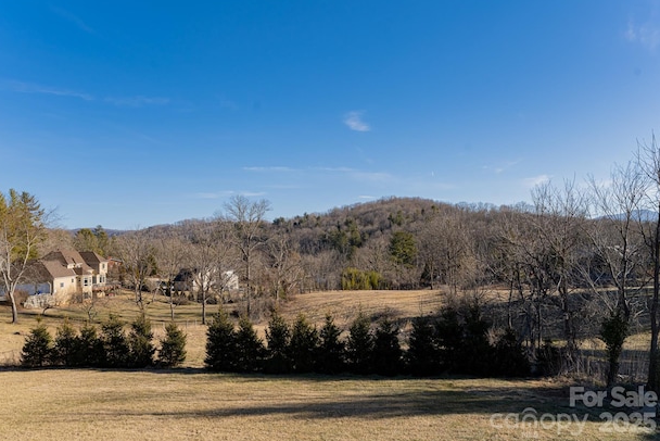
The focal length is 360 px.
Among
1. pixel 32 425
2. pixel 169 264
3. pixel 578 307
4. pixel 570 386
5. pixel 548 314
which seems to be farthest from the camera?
pixel 169 264

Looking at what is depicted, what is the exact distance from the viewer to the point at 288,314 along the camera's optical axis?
3574cm

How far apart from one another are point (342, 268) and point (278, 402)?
156 ft

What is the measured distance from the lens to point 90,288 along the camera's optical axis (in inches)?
1700

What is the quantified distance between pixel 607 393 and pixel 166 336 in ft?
53.8

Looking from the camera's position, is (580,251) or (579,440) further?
(580,251)

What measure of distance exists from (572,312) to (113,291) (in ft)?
162

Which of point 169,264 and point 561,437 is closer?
point 561,437

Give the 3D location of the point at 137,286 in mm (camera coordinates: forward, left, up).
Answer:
(34821, 18613, -6382)

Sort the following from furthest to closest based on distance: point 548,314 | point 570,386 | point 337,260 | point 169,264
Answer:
point 337,260 → point 169,264 → point 548,314 → point 570,386

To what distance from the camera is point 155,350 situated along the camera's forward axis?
15.8 meters

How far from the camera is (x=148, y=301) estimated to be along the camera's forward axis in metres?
39.6

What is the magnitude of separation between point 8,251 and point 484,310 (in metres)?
35.8

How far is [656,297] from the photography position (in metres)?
10.5

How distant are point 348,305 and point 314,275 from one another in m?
22.0

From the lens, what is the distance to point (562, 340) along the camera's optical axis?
1764cm

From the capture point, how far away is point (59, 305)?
3568cm

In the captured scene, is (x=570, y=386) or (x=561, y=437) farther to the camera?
(x=570, y=386)

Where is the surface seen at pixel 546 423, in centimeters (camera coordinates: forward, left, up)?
(824, -502, -470)

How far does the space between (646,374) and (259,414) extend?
40.6 feet

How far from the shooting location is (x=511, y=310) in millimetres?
20747

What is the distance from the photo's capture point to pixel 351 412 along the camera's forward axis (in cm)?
909

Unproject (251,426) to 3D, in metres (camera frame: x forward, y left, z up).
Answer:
(8.30, 1.81, -4.76)
